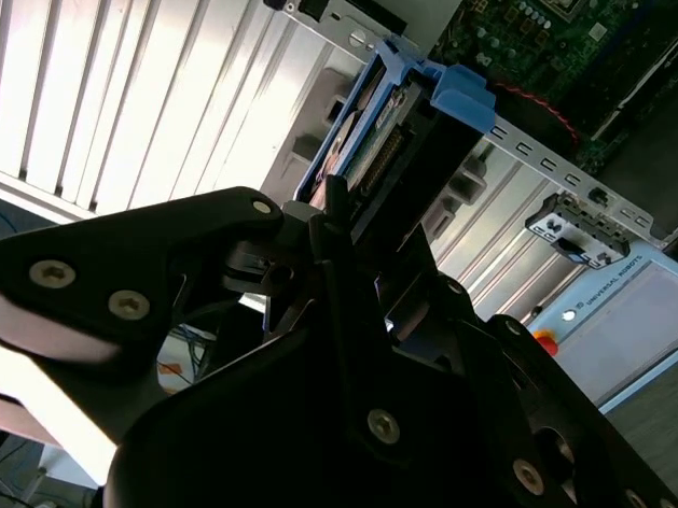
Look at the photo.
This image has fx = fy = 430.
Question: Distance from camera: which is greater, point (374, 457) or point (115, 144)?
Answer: point (115, 144)

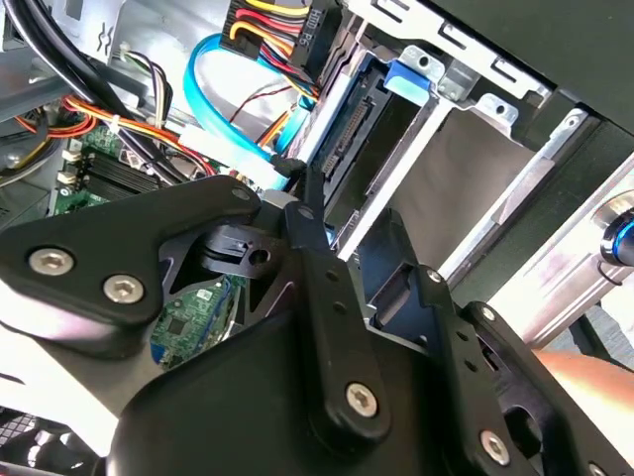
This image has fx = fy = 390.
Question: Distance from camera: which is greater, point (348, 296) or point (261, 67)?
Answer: point (261, 67)

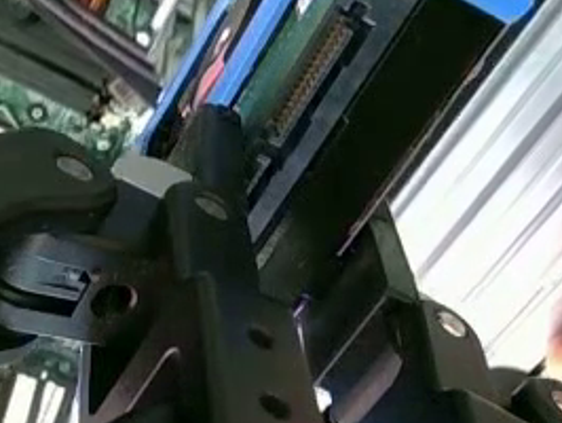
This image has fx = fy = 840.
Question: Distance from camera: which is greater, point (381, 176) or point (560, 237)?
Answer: point (560, 237)

